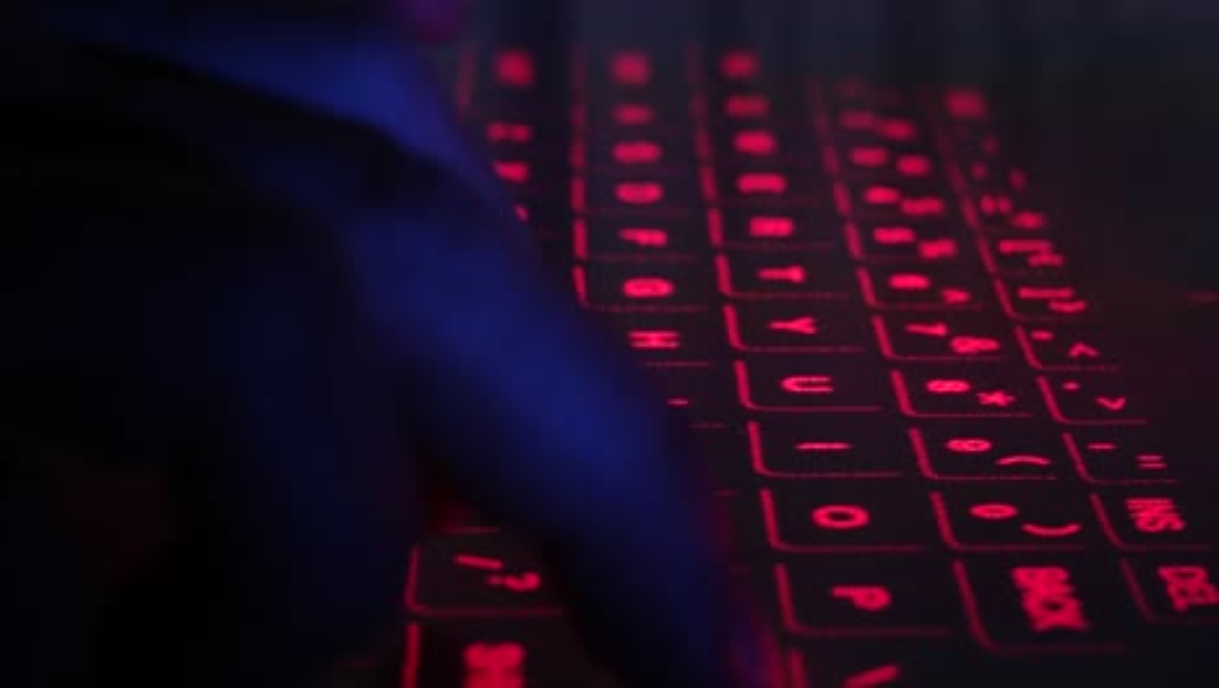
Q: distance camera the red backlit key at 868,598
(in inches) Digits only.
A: 10.6
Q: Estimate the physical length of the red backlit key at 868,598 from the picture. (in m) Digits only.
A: 0.017
